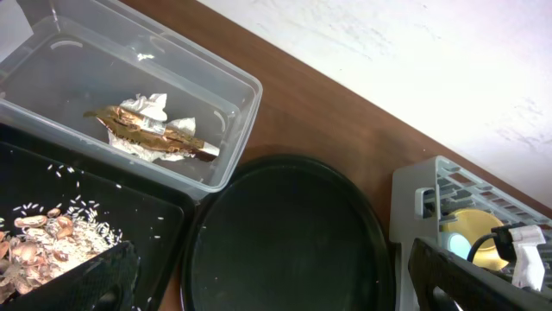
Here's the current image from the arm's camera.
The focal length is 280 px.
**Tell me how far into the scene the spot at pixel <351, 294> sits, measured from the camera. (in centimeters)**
46.9cm

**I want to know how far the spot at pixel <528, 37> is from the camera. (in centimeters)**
46.4cm

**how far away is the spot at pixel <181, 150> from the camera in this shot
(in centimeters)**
39.2cm

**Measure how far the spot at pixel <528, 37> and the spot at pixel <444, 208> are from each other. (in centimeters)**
36.2cm

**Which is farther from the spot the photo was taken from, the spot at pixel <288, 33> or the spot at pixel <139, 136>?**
The spot at pixel <288, 33>

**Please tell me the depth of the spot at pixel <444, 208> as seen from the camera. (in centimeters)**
63.4cm

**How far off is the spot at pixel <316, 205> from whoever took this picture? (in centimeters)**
50.1cm

